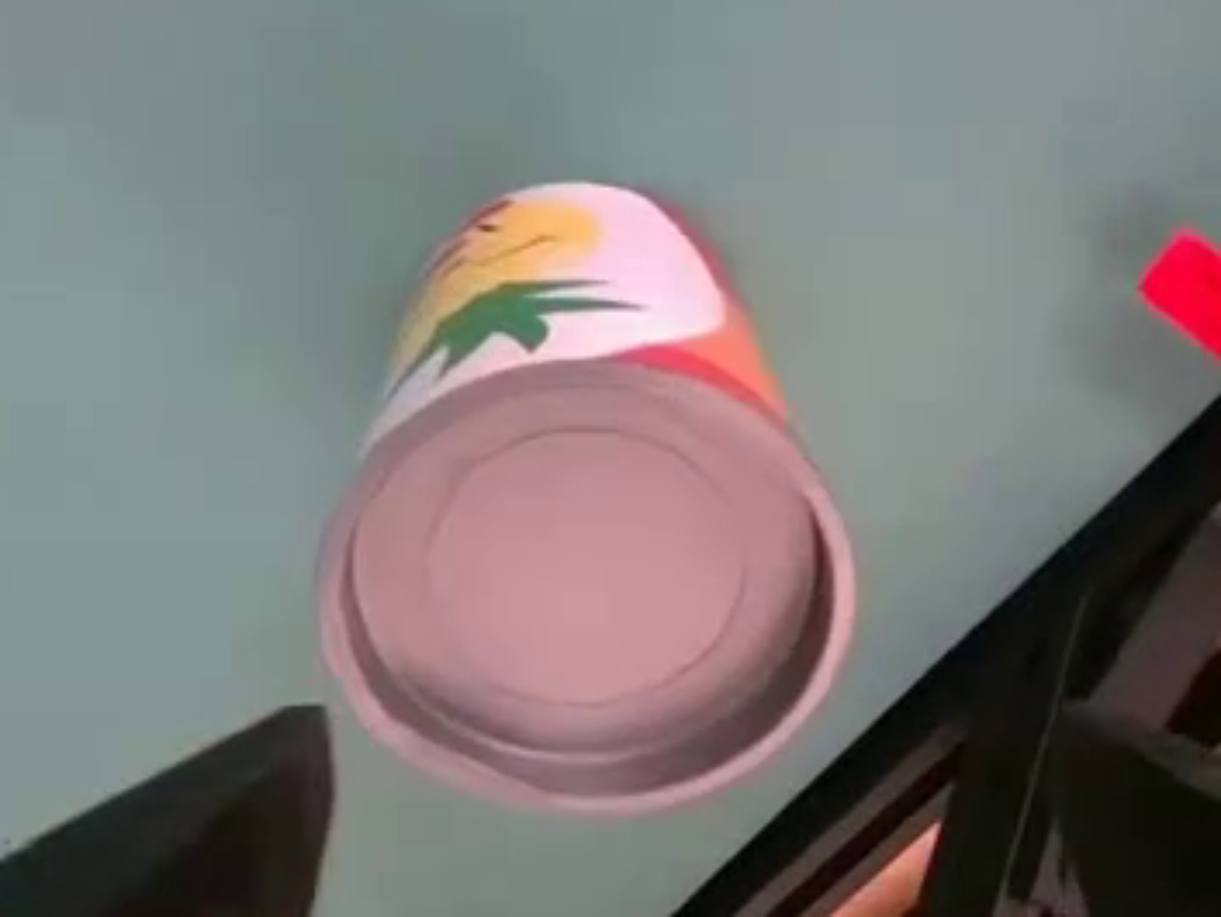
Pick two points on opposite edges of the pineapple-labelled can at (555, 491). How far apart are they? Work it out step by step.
True span: about 6.6 cm
Edge pixels: (372, 426), (854, 599)
Apparent span = sqrt((854 - 372)^2 + (599 - 426)^2) = 512 px
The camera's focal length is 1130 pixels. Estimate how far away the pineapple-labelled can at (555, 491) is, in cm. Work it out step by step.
Depth = focal length * true span / apparent span = 1130 * 6.6 / 512 = 14.6 cm
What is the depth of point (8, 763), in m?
0.270
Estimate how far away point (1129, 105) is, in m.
0.189
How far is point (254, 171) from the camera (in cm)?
19.6
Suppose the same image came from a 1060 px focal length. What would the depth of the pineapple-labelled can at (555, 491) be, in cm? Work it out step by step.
Depth = focal length * true span / apparent span = 1060 * 6.6 / 512 = 13.7 cm
